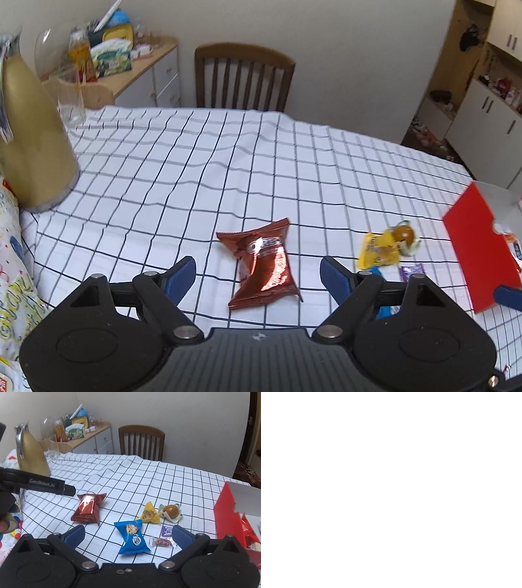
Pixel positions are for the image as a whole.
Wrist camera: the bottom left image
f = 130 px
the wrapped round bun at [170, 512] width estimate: 4cm
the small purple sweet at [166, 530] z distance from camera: 31cm
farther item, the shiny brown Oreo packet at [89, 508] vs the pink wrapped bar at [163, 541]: the shiny brown Oreo packet
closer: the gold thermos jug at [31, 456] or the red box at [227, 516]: the red box
